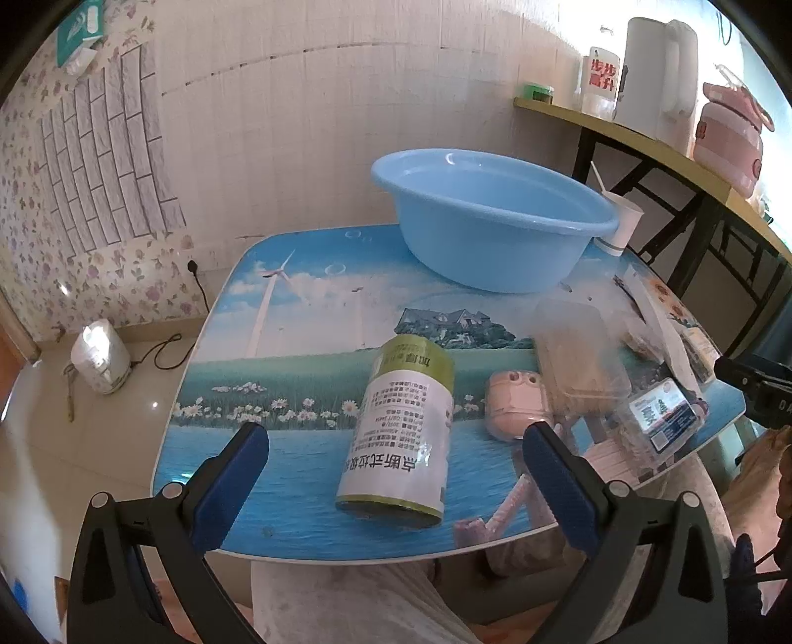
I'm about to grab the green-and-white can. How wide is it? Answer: Width-wise, the green-and-white can comes in at 44mm.
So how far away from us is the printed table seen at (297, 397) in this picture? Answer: The depth at the printed table is 191mm.
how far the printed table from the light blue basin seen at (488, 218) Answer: The segment joining the printed table and the light blue basin has a length of 170mm.
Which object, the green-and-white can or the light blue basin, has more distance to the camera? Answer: Ranking the green-and-white can and the light blue basin by depth, the farther comes out as the light blue basin.
